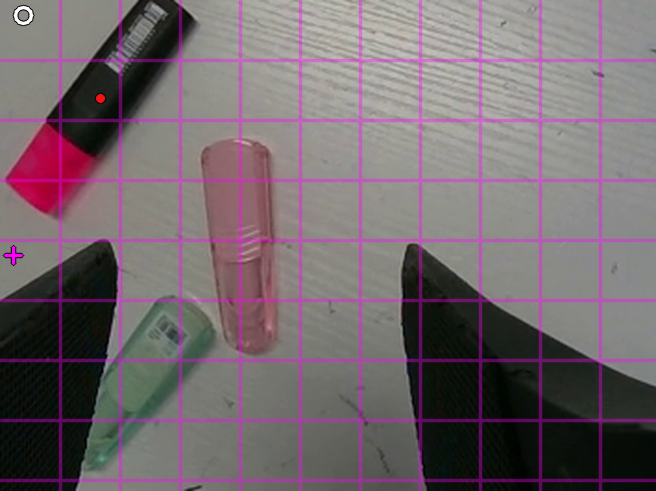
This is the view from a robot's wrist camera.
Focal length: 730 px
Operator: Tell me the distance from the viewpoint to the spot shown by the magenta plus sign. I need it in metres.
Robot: 0.315m.
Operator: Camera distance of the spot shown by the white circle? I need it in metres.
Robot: 0.309m.
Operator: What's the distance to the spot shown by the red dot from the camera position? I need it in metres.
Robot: 0.290m.
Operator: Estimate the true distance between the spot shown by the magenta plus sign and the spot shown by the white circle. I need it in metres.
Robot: 0.108m.
